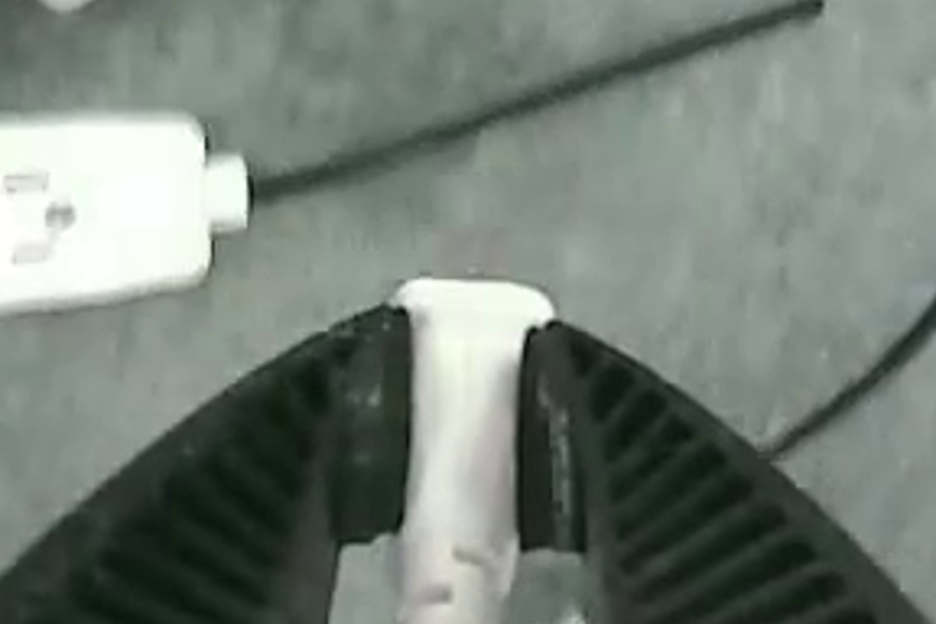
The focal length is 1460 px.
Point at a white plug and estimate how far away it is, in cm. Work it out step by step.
Location: (21, 212)
Opposite edges: (67, 117), (77, 302)
Apparent size = sqrt((77 - 67)^2 + (302 - 117)^2) = 185 px
Actual size: about 3.1 cm
Depth = focal length * actual size / apparent size = 1460 * 3.1 / 185 = 24.5 cm
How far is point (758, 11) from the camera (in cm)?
29.9
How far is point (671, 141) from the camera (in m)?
0.294
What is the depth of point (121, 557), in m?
0.096
